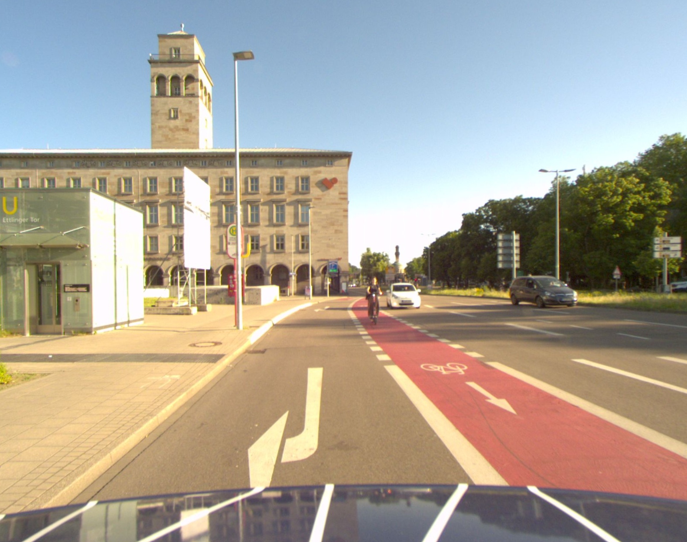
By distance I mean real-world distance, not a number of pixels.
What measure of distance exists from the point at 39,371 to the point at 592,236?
68.1m

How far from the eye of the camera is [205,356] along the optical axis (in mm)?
8534

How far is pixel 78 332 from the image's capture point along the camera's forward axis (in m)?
10.9

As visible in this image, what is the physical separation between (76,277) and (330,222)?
4618cm

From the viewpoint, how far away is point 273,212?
55911mm

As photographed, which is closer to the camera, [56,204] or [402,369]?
[402,369]

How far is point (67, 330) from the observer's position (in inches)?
433

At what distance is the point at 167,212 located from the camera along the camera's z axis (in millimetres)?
55136

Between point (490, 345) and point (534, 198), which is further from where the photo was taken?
point (534, 198)

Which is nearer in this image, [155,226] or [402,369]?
[402,369]

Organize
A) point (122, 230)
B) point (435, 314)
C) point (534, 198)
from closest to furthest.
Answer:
point (122, 230)
point (435, 314)
point (534, 198)

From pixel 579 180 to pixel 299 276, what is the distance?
202ft

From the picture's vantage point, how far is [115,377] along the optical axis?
21.5ft

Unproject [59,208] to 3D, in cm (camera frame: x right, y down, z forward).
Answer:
(-810, -177, 1103)

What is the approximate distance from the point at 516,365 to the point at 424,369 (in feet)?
6.04

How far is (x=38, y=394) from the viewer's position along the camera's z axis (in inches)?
221

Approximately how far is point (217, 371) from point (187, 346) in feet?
9.61

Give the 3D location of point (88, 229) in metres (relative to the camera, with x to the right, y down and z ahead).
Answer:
(-7.33, -1.18, 11.10)

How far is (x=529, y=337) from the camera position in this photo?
36.4 feet

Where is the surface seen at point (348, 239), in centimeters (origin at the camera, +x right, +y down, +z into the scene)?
(59, -446, 5638)

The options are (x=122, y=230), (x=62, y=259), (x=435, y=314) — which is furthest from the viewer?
(x=435, y=314)

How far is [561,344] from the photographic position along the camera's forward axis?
32.4 ft

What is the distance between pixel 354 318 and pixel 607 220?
153 ft
